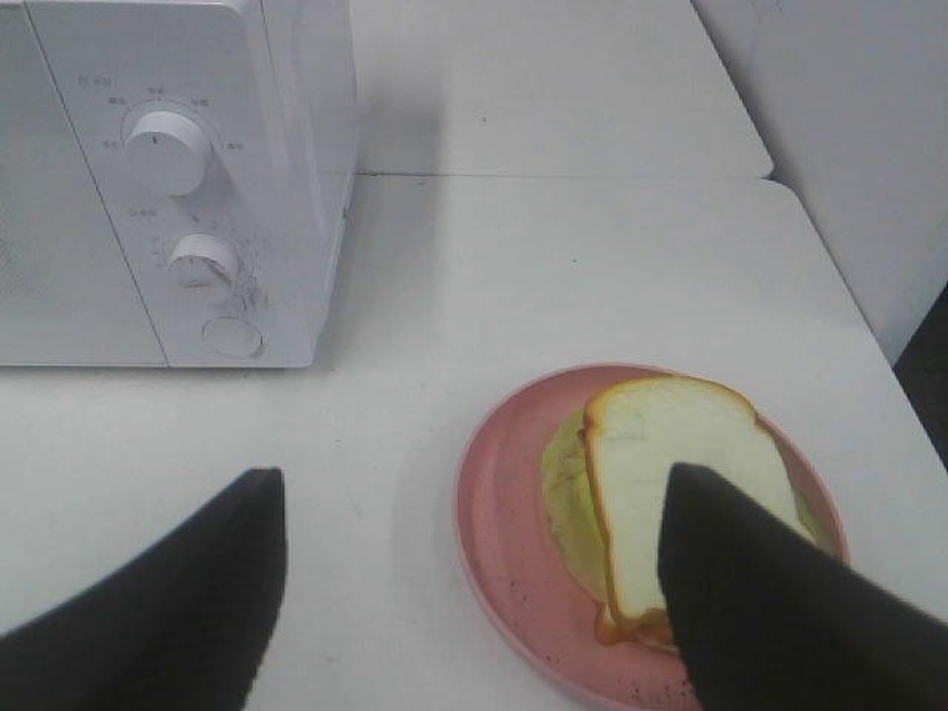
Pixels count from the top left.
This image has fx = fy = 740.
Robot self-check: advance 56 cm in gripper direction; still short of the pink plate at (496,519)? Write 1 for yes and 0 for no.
0
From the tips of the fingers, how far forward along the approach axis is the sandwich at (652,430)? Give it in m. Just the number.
0.260
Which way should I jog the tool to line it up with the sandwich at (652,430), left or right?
right
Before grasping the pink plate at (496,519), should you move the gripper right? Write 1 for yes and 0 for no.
1
